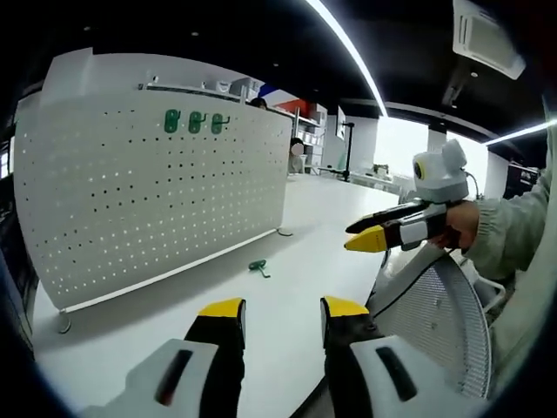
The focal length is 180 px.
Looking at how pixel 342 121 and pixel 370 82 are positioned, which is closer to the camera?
pixel 342 121

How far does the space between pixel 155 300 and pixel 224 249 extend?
22.7cm

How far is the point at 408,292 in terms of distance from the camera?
0.245 metres

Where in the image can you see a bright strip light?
(348,48)

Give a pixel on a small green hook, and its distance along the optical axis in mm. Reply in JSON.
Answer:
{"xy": [258, 266], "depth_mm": 413}

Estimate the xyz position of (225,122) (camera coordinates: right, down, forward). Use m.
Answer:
(-0.120, -0.195, 0.352)

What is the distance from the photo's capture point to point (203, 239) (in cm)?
39.6

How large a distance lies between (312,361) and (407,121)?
6216 millimetres

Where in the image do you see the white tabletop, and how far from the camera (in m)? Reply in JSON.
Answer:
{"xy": [287, 287], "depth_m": 0.362}

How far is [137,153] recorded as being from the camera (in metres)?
0.228

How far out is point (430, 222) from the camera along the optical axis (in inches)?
5.93

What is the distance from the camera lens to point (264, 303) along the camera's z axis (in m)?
0.313

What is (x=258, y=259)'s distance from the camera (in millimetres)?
455

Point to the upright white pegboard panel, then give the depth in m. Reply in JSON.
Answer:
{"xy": [148, 200], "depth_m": 0.269}

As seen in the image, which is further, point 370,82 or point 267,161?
point 370,82

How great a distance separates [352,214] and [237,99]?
2.595 m

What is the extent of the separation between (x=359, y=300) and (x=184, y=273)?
38.3 centimetres

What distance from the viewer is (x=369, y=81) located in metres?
2.427

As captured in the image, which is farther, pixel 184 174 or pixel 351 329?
pixel 184 174

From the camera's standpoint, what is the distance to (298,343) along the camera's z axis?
233 mm

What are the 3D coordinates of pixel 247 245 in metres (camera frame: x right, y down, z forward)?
(-0.096, 0.092, 0.513)
